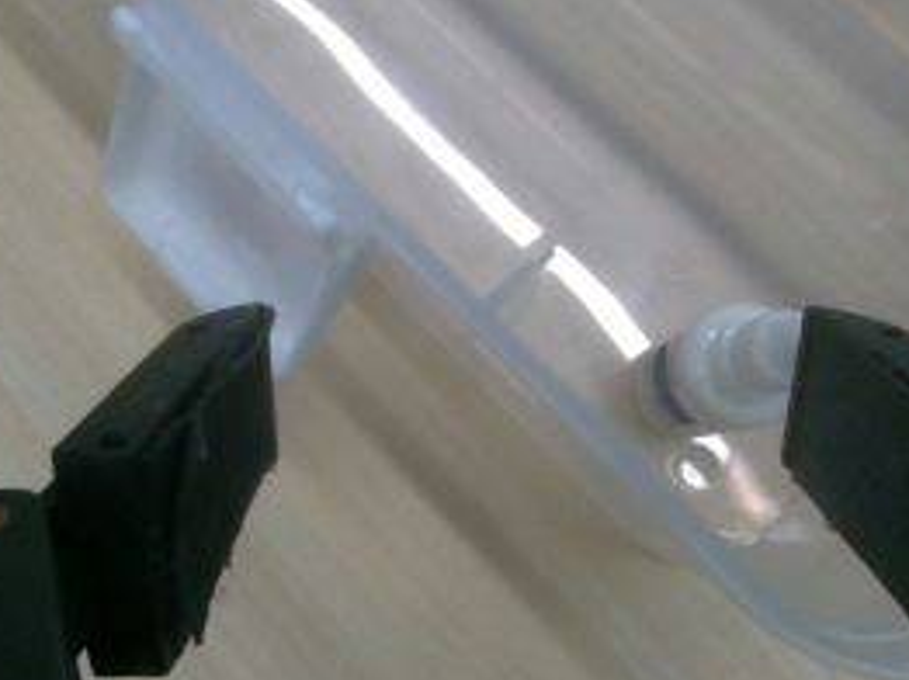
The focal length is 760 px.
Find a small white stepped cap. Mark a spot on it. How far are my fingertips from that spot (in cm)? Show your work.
Where the fingertips would meet: pixel (519, 342), depth ≈ 11.2 cm
Small white stepped cap: pixel (712, 379), depth ≈ 18.5 cm
Forward = object depth - fingertip depth = 18.5 - 11.2 = 7.3 cm
Right of the fingertips ≈ 5.3 cm
Down from the fingertips ≈ 1.4 cm
Total distance = √(forward² + right² + down²) = √(7.3² + 5.3² + 1.4²) = 9.1 cm
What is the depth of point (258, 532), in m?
0.219
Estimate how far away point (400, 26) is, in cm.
25.4
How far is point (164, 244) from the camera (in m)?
0.183
